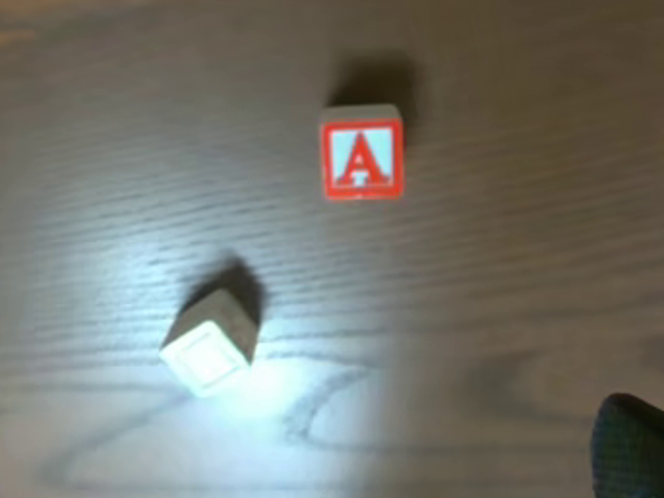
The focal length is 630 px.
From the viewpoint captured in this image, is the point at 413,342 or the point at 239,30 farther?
the point at 413,342

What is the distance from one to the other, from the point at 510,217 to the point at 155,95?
6.26 inches

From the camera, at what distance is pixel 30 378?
1.033ft

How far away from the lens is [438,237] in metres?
0.279

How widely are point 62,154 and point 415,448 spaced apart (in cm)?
22.1

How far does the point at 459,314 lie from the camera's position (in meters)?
0.294

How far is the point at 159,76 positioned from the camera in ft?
0.832

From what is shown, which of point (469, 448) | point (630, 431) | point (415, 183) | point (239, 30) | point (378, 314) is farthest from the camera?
point (469, 448)

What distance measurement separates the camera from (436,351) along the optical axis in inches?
11.88

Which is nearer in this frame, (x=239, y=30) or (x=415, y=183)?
(x=239, y=30)

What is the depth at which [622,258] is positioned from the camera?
0.281 meters

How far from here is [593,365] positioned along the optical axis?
0.302 metres

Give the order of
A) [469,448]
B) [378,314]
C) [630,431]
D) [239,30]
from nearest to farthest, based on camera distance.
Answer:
[630,431] → [239,30] → [378,314] → [469,448]

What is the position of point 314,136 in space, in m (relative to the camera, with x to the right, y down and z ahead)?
(-0.008, -0.047, 0.262)

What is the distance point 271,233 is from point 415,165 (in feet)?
0.227

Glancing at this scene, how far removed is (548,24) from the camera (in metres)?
0.244

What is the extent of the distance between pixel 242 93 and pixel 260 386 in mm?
144

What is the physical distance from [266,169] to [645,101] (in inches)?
6.06

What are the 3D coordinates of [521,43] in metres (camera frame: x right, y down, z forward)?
(0.073, -0.080, 0.247)

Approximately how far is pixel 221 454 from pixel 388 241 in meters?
0.147

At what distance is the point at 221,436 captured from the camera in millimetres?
326

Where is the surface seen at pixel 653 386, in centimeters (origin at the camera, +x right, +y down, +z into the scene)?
(14.7, 6.3, 30.6)

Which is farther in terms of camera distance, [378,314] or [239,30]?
[378,314]
